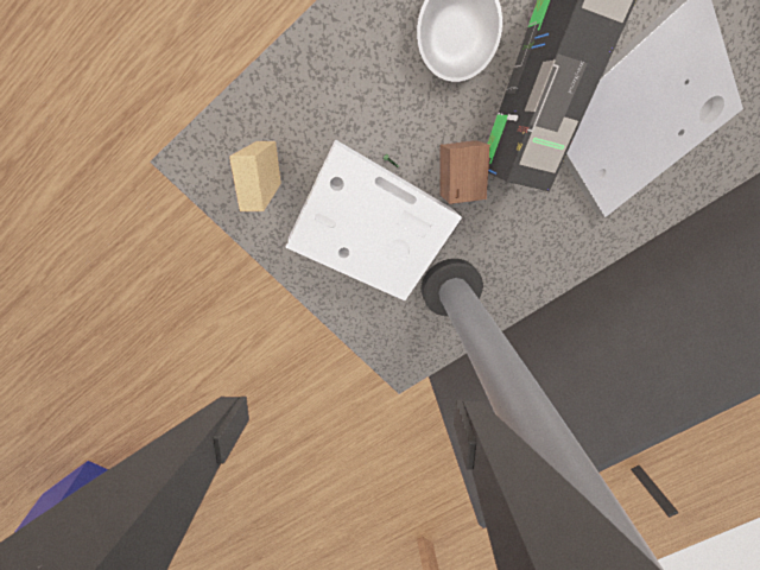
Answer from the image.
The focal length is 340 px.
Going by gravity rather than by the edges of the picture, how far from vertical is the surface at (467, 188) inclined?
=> 90 deg
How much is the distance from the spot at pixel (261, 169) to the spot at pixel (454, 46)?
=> 25 cm
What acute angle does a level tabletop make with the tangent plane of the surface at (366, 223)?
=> 0 deg
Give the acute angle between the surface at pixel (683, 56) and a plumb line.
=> 90 deg
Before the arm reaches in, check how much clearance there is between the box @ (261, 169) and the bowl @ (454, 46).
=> 18 cm
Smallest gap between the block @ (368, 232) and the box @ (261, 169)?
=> 4 cm
